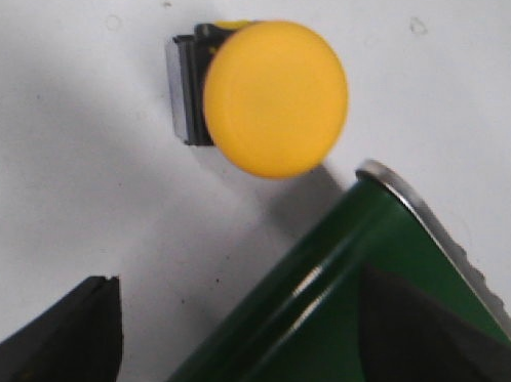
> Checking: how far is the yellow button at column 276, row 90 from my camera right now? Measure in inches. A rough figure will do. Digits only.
5
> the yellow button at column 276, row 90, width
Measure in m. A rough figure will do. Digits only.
0.04
